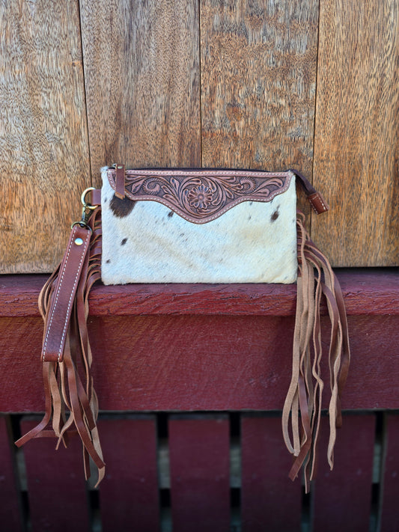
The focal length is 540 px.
Prompt: Before I do anything, I need to know how wide the fringe tassel located at 311,358 is. Report lengths in mm. Reply in plain English.
Response: Somewhere near 70 millimeters.

Prompt: Which is of larger size, the fringe tassel located at 311,358 or the tooled leather panel? Reply in plain English.
Response: I'd go with the fringe tassel.

Prompt: At what distance from the camera does the metal hardware located at 84,211 appear? Report lengths in mm. Reply in plain English.
Response: The metal hardware located at 84,211 sits about 710 millimeters away.

Prompt: What's your best estimate of how long the metal hardware located at 84,211 is? Report lengths in mm. Reply in plain English.
Response: 79 millimeters.

